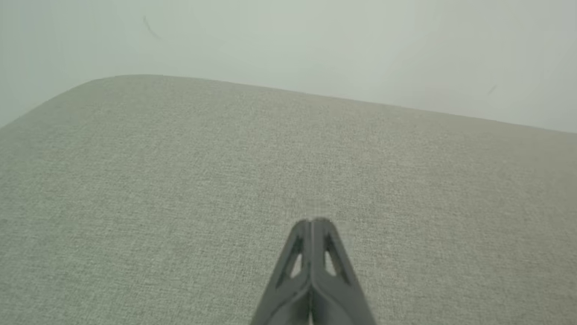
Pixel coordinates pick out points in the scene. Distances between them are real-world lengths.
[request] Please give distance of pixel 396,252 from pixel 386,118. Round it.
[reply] 0.23 m
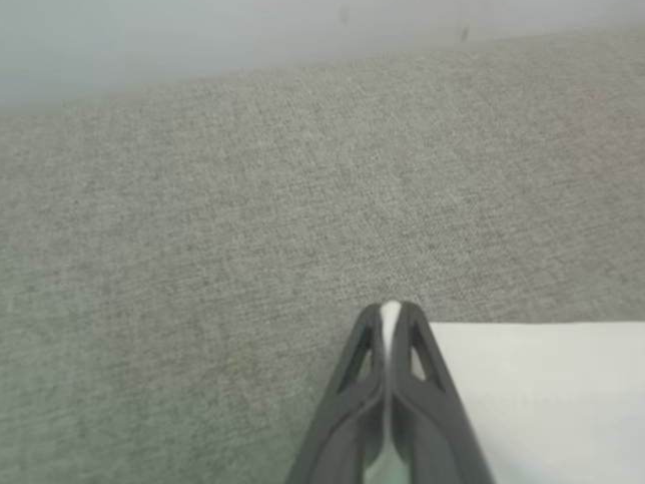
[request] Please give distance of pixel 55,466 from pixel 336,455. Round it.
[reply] 0.06 m
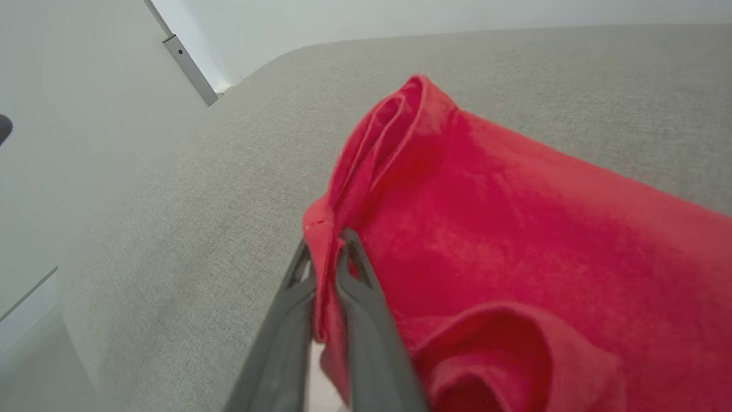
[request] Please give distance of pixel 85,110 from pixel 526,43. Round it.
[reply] 0.97 m
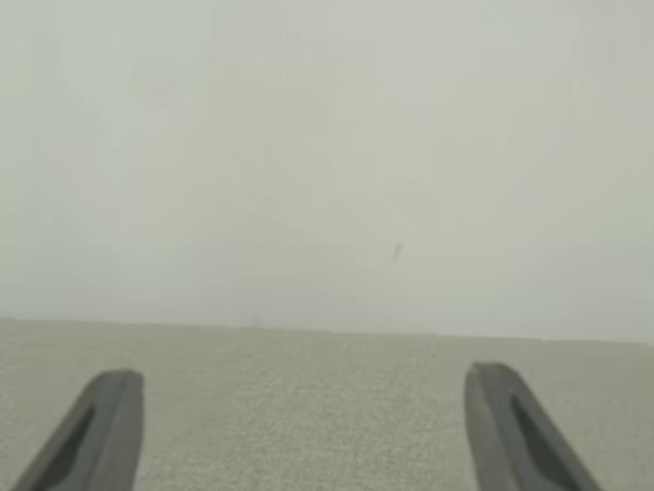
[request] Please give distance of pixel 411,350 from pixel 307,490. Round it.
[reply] 0.15 m
